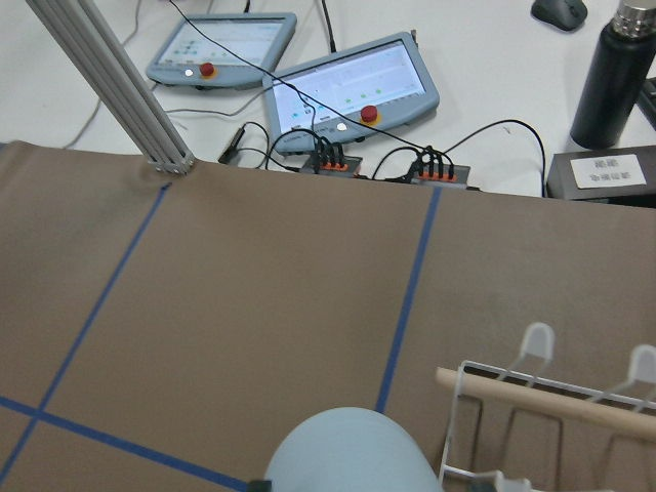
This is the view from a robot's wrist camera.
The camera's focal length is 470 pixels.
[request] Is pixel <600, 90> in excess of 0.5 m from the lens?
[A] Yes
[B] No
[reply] A
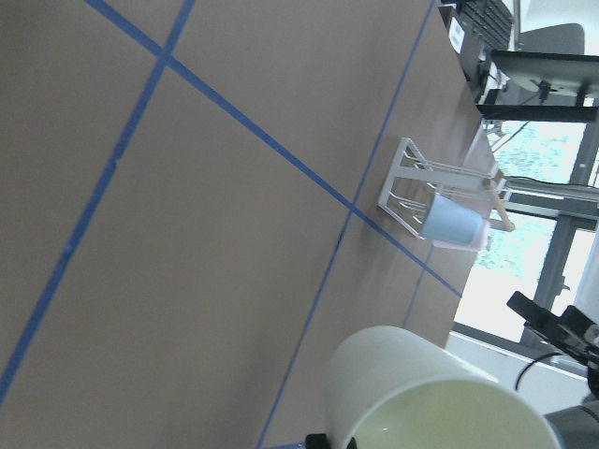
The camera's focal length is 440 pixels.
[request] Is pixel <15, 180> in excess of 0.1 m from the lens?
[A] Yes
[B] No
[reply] A
